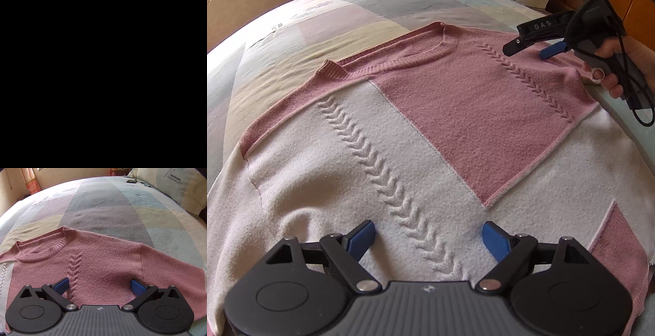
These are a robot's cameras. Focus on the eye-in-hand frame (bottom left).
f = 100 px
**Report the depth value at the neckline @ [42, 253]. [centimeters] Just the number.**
19.3

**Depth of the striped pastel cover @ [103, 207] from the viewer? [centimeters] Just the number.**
29.5

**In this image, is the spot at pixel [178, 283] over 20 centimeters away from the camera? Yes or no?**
no

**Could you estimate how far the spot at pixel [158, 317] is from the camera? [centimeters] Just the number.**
4.1

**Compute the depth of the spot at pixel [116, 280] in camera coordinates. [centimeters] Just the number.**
14.4

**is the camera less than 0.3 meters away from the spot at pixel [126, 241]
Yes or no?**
yes

